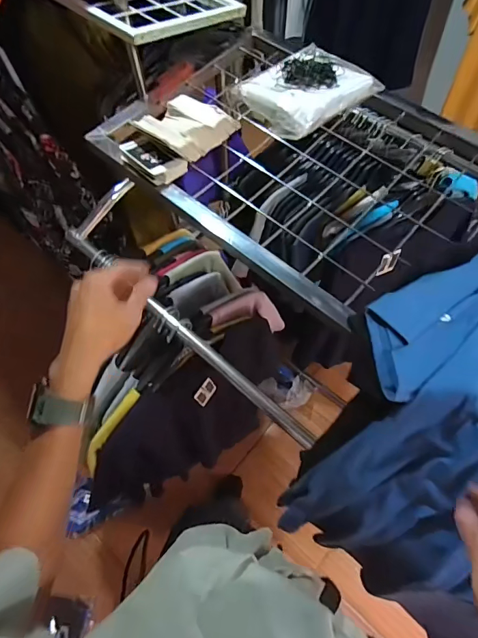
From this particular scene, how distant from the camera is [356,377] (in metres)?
0.468

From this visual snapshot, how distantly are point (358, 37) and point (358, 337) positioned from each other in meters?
1.644

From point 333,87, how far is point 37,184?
0.642 metres

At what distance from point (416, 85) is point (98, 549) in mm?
2114

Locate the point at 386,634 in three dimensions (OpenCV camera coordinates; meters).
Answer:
(0.449, 0.957, 1.223)

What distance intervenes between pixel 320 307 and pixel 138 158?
33.2 cm

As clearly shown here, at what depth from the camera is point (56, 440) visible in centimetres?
39.8

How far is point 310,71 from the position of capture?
603 mm

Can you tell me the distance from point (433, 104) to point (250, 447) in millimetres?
1635

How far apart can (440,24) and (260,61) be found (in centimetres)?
133.1

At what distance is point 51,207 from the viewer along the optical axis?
926 mm

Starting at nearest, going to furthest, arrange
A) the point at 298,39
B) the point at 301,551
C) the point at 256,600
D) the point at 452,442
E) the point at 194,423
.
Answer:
1. the point at 256,600
2. the point at 452,442
3. the point at 194,423
4. the point at 301,551
5. the point at 298,39

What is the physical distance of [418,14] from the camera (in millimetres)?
1473

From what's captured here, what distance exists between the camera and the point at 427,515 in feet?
1.513

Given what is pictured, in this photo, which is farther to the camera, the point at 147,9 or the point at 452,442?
the point at 147,9

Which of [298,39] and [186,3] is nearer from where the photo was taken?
[186,3]

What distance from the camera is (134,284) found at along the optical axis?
481 millimetres

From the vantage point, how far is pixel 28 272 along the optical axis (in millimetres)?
1742

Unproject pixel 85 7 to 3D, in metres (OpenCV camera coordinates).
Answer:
(-0.231, -0.468, 0.605)

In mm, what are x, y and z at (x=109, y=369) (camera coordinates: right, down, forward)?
(-226, 89, 703)

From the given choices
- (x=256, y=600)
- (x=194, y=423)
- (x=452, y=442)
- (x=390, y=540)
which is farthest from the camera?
(x=194, y=423)

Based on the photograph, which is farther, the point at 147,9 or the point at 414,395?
the point at 147,9

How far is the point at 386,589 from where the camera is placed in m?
0.567
